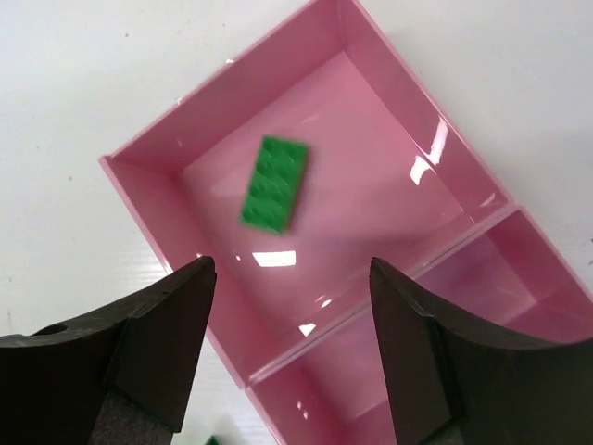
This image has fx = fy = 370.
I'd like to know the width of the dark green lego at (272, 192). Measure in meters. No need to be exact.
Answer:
0.03 meters.
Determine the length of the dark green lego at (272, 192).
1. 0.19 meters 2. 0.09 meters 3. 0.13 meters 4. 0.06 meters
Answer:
4
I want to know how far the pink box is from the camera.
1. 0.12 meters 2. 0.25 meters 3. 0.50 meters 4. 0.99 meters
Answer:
2
